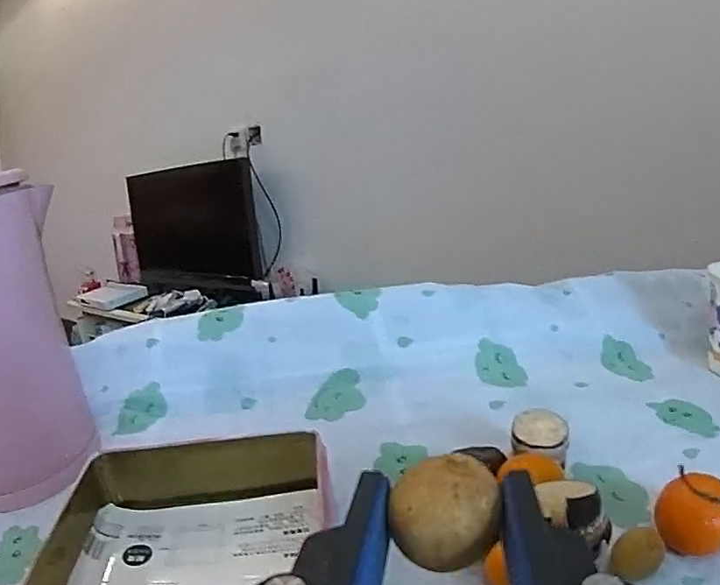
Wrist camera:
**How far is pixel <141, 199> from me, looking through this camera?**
2158 millimeters

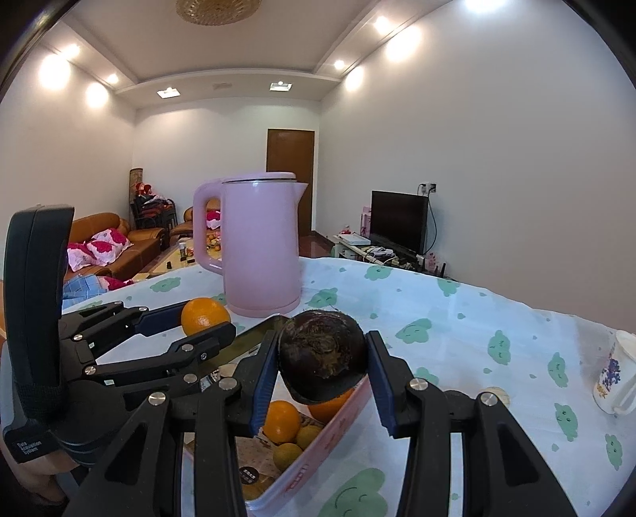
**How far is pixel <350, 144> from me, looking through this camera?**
2868 millimeters

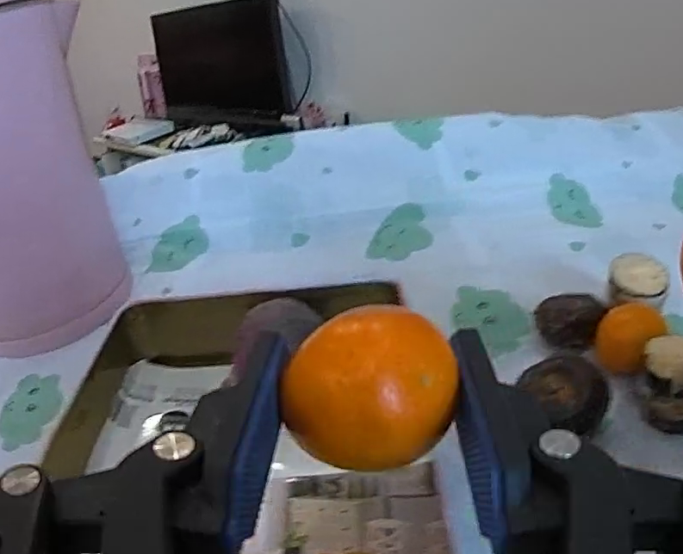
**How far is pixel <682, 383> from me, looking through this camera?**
185 millimeters

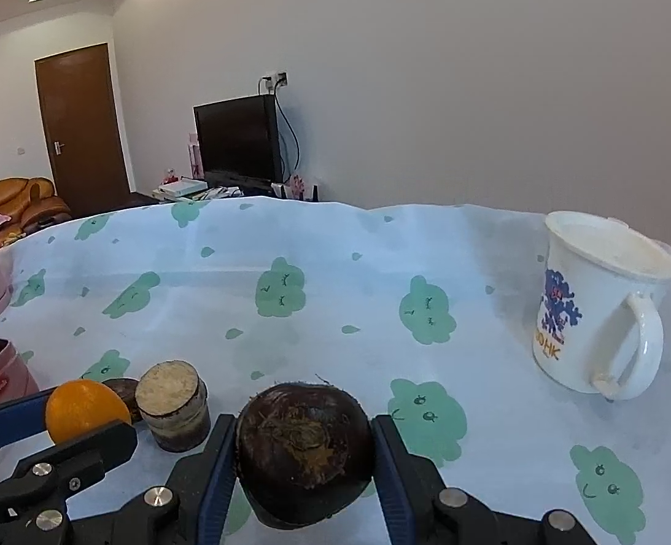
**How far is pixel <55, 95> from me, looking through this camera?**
2931 millimeters

